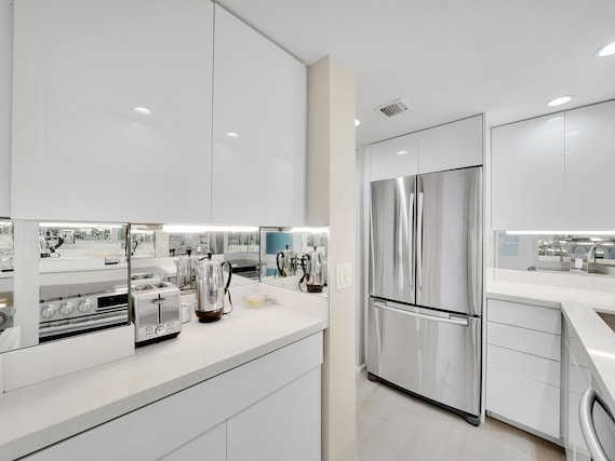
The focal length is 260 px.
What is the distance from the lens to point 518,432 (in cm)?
190

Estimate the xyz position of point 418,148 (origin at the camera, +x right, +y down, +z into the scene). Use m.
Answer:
(0.99, -0.74, 2.33)

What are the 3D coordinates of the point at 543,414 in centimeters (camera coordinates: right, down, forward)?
(159, 124, 178)

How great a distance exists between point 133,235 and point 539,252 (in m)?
3.13

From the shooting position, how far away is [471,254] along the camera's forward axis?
6.51ft

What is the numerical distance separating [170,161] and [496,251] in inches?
113

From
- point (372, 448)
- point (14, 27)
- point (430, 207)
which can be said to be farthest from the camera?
point (430, 207)

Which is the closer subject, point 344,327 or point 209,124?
point 209,124

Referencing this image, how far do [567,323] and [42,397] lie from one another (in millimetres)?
2455

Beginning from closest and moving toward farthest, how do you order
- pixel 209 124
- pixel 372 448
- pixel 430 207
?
pixel 209 124 < pixel 372 448 < pixel 430 207

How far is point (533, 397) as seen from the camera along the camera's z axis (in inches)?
71.6

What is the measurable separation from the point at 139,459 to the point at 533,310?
2.34m

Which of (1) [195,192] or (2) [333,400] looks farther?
(2) [333,400]

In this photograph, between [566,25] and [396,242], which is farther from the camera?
[396,242]

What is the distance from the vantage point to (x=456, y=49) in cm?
135

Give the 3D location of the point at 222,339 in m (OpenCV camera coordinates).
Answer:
(-0.37, 0.47, 1.11)

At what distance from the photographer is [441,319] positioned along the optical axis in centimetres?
210

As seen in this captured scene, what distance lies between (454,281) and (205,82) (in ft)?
7.02

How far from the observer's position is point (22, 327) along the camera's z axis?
77 centimetres

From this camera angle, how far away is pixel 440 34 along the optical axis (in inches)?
49.3

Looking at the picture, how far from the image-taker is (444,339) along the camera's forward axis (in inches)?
82.7

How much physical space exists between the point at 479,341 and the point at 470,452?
2.34 ft

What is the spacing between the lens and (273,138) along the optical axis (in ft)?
4.40
